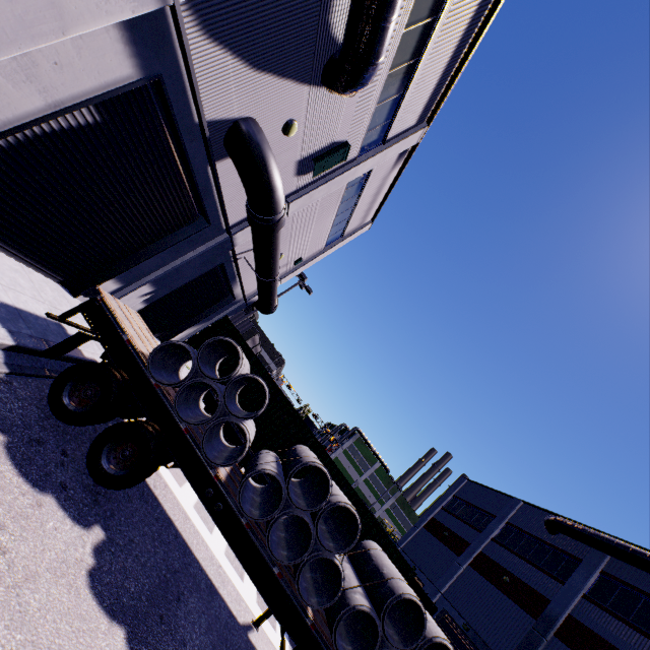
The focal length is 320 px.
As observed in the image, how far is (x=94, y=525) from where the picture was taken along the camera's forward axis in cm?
475

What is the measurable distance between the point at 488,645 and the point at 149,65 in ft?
98.6

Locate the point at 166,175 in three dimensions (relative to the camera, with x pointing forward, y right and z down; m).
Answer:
(8.03, -3.93, -3.70)

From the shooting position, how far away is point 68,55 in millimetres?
4668

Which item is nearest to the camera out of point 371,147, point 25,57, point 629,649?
point 25,57

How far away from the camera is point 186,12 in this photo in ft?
16.8

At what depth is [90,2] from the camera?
13.7 feet

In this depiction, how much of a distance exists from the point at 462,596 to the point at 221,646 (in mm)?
25645

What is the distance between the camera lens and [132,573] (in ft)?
15.8

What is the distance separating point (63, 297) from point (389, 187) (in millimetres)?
16127

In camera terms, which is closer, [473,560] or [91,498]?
[91,498]

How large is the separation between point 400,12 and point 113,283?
35.0 ft

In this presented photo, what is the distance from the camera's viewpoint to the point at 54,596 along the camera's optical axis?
353 centimetres

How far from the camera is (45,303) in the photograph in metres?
7.34

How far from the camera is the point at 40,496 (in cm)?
421

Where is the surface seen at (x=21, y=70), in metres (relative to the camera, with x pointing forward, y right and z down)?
(4.49, -4.19, -3.52)

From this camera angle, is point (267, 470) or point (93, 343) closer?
point (267, 470)

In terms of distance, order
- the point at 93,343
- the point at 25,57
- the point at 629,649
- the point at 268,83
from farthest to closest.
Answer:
the point at 629,649 > the point at 93,343 > the point at 268,83 > the point at 25,57

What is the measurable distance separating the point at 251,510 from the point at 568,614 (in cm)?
2342

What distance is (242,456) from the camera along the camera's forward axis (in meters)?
5.88

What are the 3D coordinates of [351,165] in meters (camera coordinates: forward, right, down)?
(13.04, 1.08, -6.42)

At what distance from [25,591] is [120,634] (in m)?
1.38

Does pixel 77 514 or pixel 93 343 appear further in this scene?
pixel 93 343
